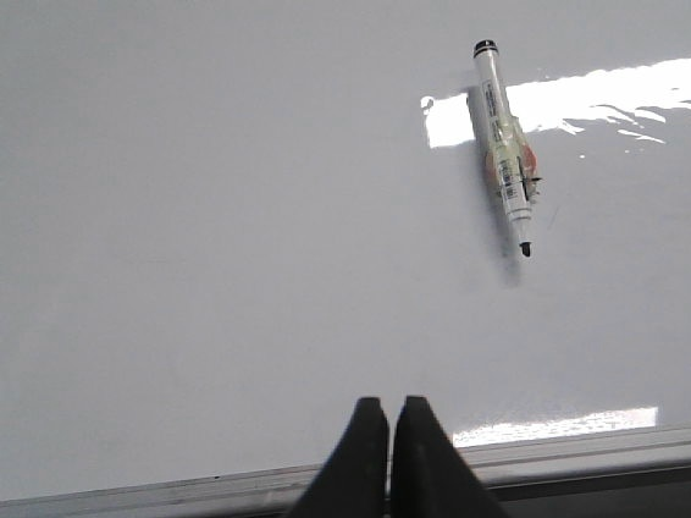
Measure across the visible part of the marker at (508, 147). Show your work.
Real size ≈ 2.4 cm
Opposite edges: (486, 155), (526, 141)
Apparent size = sqrt((526 - 486)^2 + (155 - 141)^2) = 42 px
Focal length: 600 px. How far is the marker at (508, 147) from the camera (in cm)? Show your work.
Depth = focal length * real size / apparent size = 600 * 2.4 / 42 = 34.3 cm
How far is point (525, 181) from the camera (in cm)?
34.1
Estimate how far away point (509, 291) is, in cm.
34.1
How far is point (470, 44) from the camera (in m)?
0.398
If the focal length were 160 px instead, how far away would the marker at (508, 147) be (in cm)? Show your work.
Depth = focal length * real size / apparent size = 160 * 2.4 / 42 = 9.1 cm
